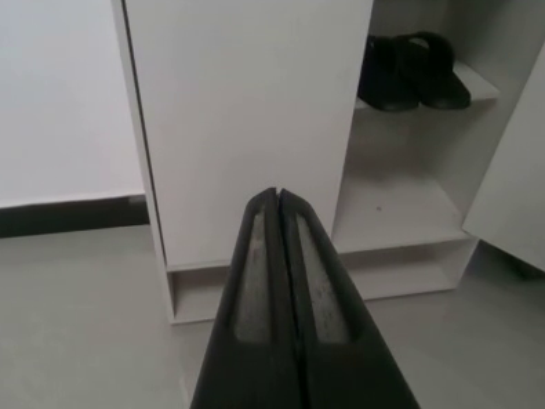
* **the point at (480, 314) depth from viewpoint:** 823 mm
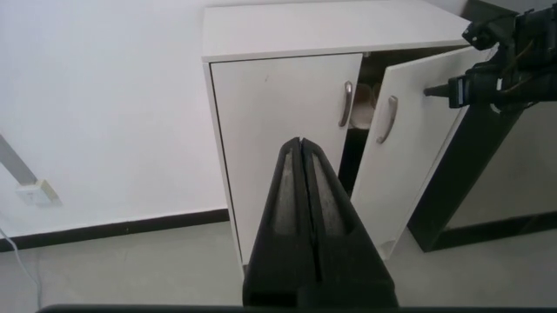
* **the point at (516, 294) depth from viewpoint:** 998 mm
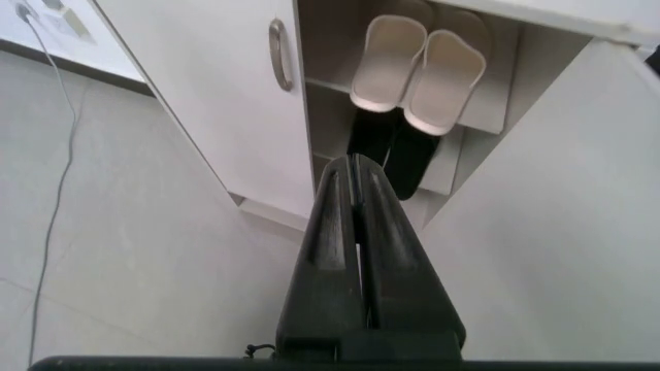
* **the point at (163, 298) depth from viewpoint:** 1028 mm
